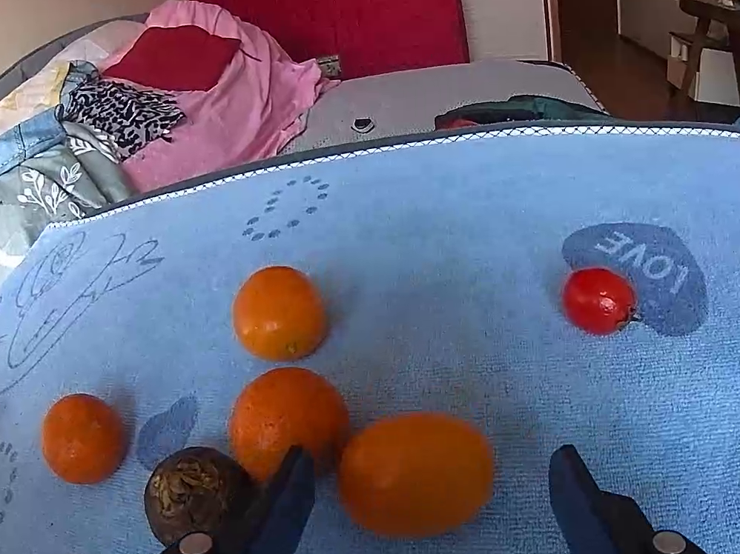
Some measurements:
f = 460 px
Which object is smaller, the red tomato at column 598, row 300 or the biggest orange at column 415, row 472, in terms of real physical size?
The red tomato

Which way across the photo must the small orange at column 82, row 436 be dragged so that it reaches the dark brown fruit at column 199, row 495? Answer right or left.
Right

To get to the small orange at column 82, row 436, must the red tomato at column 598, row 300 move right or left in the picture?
Left

